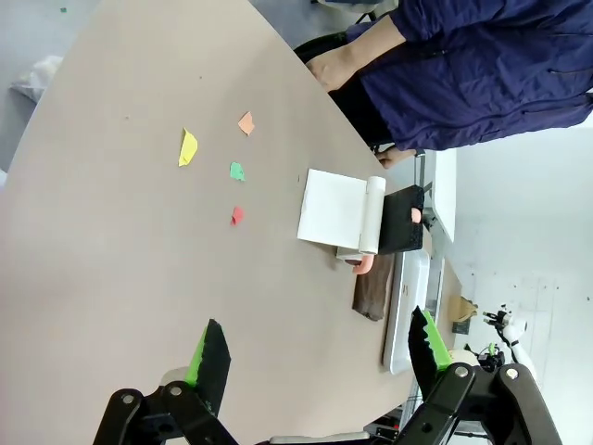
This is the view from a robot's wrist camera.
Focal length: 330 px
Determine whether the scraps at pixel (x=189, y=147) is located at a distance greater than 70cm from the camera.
nope
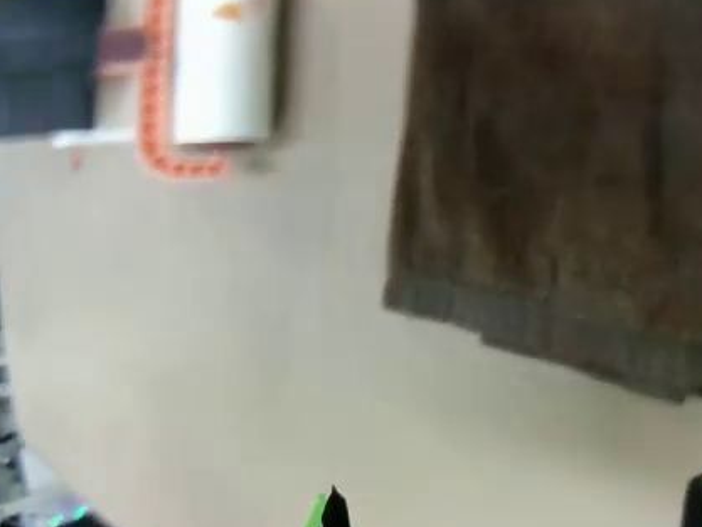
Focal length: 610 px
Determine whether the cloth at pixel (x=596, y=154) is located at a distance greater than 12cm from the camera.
yep
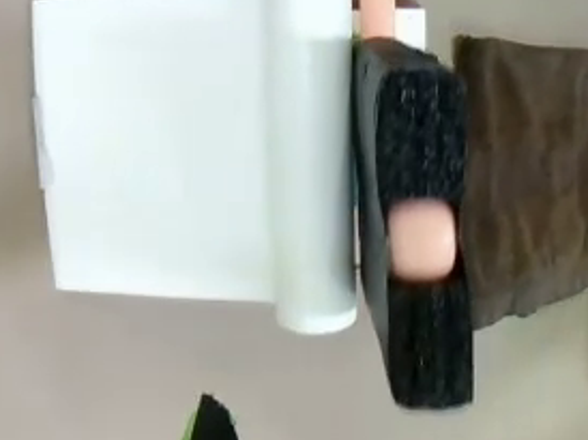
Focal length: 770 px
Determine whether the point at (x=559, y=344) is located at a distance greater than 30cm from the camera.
yep
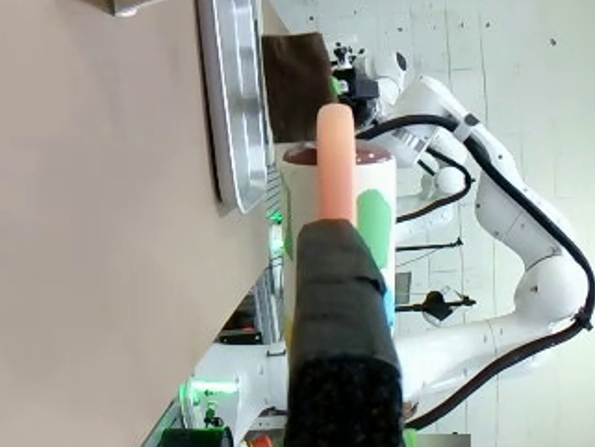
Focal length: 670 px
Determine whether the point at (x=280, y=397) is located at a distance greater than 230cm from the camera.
nope
